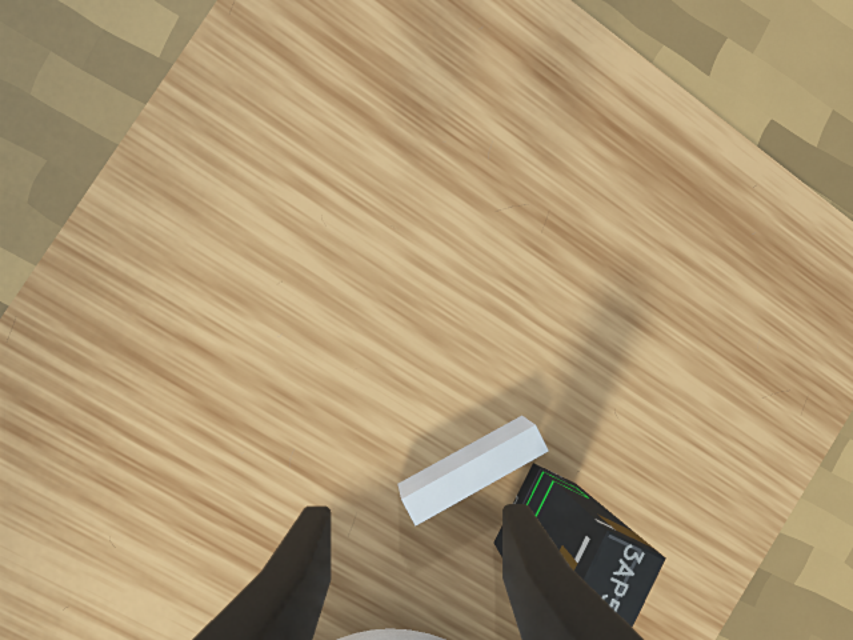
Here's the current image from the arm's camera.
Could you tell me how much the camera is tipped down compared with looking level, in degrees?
82
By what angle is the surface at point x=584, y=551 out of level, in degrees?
90
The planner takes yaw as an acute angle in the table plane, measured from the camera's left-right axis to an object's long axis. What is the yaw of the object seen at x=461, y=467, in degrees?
27
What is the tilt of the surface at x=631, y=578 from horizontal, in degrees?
0
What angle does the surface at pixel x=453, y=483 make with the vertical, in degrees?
90
